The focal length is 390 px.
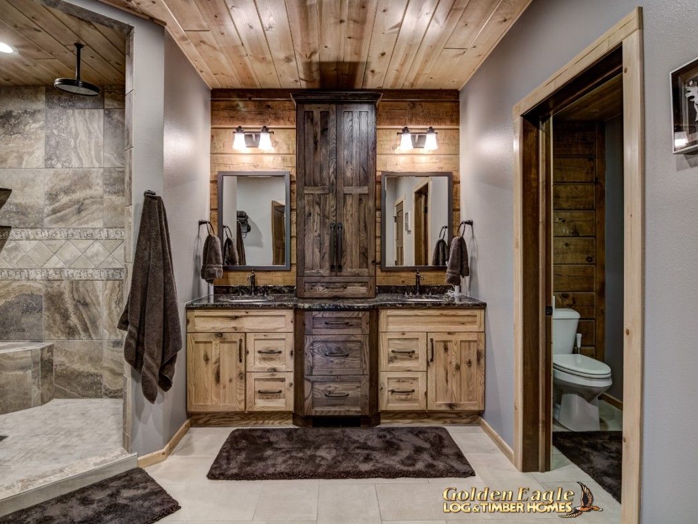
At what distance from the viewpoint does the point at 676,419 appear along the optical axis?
1.28 m

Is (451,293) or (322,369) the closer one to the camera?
(322,369)

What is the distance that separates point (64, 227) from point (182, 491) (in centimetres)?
240

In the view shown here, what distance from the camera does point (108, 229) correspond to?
10.7ft

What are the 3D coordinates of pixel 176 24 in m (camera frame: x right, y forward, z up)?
(-1.08, 2.45, 1.48)

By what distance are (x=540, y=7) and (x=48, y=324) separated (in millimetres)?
4105

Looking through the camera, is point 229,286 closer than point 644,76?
No

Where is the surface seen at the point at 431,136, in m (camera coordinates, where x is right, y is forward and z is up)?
(0.71, 3.43, 1.09)

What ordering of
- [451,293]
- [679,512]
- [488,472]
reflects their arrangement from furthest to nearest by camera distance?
[451,293]
[488,472]
[679,512]

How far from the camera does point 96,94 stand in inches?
116

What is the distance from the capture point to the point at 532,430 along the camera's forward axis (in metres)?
2.31

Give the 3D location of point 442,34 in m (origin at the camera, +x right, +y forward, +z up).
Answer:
(0.62, 2.61, 1.50)

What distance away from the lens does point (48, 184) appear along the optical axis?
3223 millimetres

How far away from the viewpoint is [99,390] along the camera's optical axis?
3255 mm

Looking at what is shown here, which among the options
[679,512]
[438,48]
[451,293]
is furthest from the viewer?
[451,293]

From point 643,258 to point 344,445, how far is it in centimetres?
198

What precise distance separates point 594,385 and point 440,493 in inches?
53.5

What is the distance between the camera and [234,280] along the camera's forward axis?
3.47 m

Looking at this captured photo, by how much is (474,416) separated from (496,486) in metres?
0.81

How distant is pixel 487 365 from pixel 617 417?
117cm

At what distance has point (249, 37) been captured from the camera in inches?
103

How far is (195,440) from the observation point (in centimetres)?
266

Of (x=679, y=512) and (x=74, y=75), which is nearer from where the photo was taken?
(x=679, y=512)
